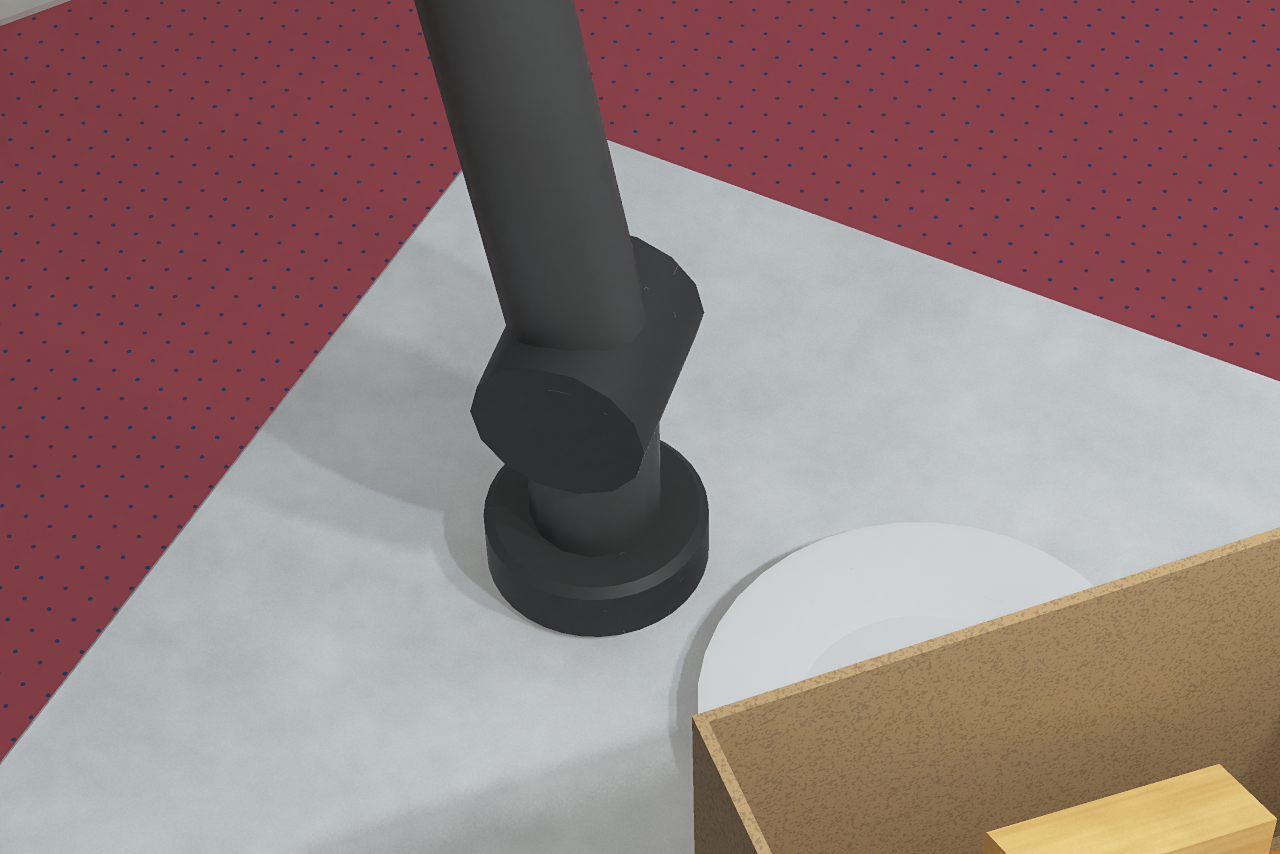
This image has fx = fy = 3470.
Is pixel <1243, 75> farther from the camera than pixel <1062, 563>? yes
Measure how far pixel <1062, 563> and pixel <476, 559> are from each other. Measure in m. Round it. 0.3 metres
Now find how far pixel <723, 692> is from pixel <480, 106>. Measure in m. Round it. 0.3 metres
Work out how far pixel <480, 106> is from the camera's viewpoint. Measure in m. Round it. 1.4 metres
How far does pixel <723, 692> lie from the point of view of this shot (m)? Round it. 1.5 metres
Estimate depth: pixel <731, 718>. Measure in m. Round it. 1.3 metres
please estimate depth for pixel <521, 471>
Measure in m. Round it. 1.5 metres
